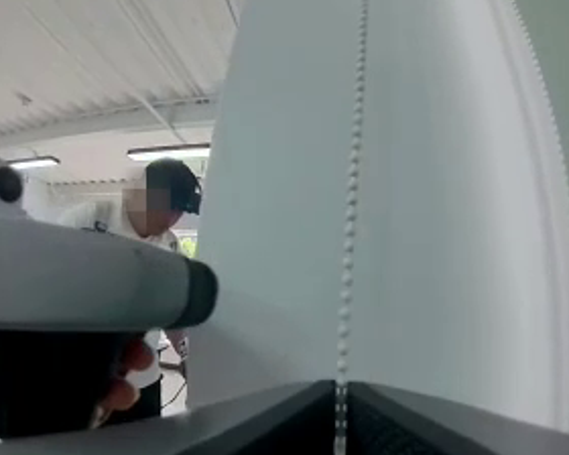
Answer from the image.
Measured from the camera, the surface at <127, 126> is 119.8 inches away.
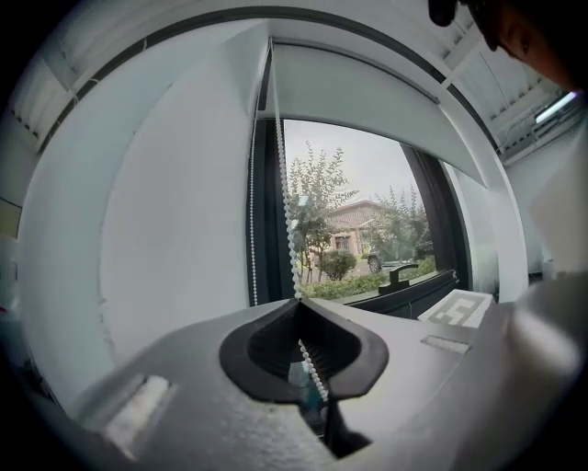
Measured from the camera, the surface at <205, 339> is 1.9 inches away.
